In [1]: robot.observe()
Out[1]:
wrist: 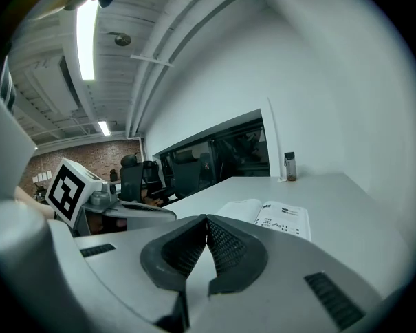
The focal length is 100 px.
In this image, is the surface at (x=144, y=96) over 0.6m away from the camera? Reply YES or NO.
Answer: YES
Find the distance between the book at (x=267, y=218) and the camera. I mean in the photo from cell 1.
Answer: Roughly 0.29m.
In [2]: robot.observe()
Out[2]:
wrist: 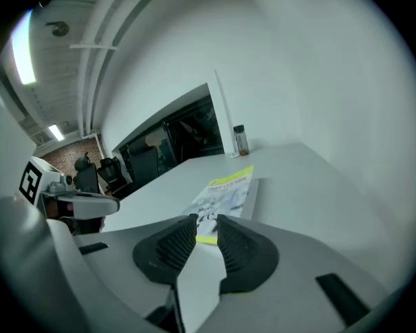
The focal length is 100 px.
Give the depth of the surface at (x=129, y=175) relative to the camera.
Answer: 2.77m or so.
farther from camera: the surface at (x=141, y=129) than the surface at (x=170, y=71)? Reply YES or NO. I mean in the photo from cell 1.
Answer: YES
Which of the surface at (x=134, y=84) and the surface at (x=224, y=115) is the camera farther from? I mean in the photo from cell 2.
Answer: Looks like the surface at (x=134, y=84).
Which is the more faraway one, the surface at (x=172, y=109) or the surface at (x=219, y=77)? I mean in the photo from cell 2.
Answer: The surface at (x=172, y=109) is further away.
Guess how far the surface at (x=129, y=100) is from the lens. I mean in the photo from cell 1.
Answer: About 1.55m.
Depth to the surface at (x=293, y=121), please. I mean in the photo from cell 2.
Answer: About 0.55m from the camera.
